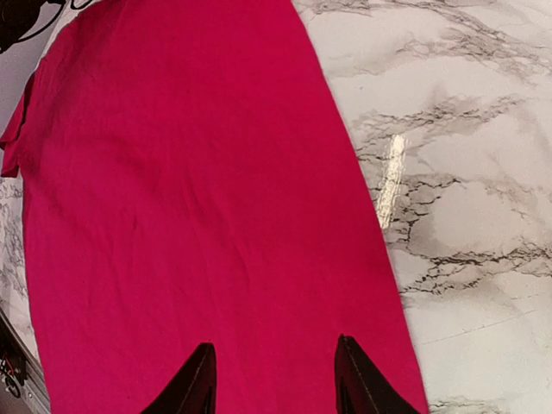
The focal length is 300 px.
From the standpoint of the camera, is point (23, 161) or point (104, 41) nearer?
point (104, 41)

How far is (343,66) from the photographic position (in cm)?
19.7

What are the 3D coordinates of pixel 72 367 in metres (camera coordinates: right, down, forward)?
(-0.235, 0.195, 0.264)

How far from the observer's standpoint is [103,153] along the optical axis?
0.274 m

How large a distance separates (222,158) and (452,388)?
0.749 ft

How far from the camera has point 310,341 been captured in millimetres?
175

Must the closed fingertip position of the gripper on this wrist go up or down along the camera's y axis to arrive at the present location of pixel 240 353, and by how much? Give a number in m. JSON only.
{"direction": "down", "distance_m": 0.053}

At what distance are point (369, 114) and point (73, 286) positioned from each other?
0.332 m

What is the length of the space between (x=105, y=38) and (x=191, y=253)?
32.4cm

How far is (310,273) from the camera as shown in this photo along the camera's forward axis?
18.3 cm

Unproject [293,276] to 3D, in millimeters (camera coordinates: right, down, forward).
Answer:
(16, 46, 186)

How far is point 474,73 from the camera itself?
16.0cm

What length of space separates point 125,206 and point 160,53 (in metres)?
0.160

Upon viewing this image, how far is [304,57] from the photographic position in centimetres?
20.8

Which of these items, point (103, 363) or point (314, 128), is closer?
point (314, 128)

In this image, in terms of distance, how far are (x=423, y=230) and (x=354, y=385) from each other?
122mm

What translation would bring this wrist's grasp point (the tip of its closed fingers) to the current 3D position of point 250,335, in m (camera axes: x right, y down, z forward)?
(-0.014, 0.038, 0.097)

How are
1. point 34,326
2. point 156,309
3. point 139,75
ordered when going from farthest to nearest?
1. point 34,326
2. point 139,75
3. point 156,309

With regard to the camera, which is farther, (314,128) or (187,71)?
(187,71)

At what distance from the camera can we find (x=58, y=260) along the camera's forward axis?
29.0 centimetres

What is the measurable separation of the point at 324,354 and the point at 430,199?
0.386ft

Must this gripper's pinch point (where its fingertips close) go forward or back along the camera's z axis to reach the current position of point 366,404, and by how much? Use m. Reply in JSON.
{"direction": "back", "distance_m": 0.033}

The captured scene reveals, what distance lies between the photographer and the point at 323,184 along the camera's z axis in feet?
0.618

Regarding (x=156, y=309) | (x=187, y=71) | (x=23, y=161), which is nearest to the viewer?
(x=156, y=309)

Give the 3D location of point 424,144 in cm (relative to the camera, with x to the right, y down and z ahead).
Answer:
(10.0, -3.8, 17.0)

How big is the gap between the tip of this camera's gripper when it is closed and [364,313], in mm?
94

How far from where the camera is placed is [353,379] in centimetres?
7.2
